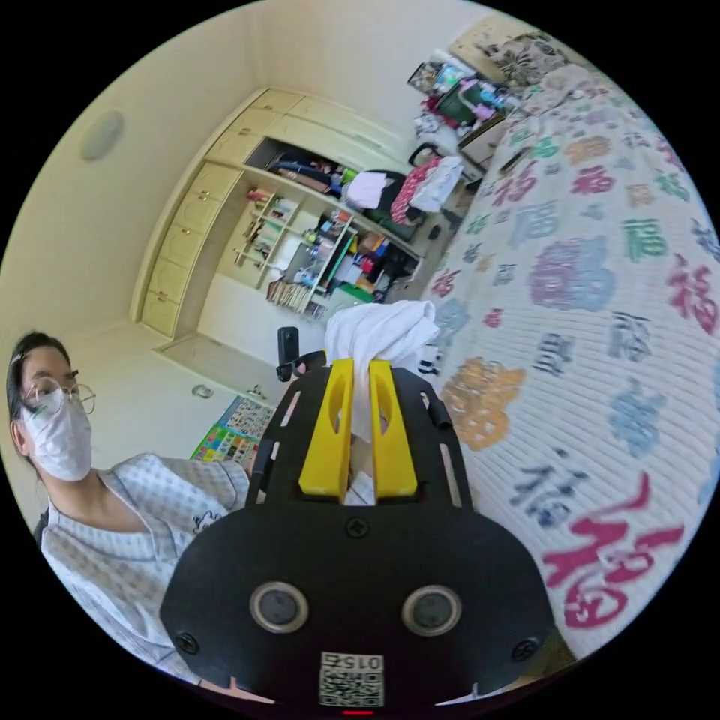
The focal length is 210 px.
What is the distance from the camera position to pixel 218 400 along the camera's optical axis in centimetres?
164.0

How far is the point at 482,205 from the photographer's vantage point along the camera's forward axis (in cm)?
57.3

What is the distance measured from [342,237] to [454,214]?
3.953 feet

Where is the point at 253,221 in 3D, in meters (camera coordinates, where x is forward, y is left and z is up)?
(2.169, 1.340, 1.836)

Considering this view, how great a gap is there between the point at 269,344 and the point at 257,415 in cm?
123.4

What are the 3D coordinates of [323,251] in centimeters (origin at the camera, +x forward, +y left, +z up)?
(201.3, 35.4, 117.3)

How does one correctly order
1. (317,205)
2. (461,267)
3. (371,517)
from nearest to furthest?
1. (371,517)
2. (461,267)
3. (317,205)

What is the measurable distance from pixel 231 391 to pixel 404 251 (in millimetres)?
2290

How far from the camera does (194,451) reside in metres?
1.035

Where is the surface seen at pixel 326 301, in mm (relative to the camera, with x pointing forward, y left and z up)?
(2213, 333, 671)

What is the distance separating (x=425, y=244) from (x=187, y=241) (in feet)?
8.820

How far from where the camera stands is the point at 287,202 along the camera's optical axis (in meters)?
2.106

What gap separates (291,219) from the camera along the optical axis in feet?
7.130

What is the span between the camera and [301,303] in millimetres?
2094

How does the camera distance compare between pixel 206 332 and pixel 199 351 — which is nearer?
pixel 199 351

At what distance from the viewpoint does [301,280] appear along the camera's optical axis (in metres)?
2.204

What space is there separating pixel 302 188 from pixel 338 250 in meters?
0.820

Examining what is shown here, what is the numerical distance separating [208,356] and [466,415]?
270.0 centimetres

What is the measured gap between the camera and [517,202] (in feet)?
1.298

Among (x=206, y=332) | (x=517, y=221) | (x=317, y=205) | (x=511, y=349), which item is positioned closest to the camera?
(x=511, y=349)

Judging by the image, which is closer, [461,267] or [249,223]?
[461,267]

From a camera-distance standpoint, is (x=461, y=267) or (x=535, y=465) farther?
(x=461, y=267)

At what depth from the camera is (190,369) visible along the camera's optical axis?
1770mm
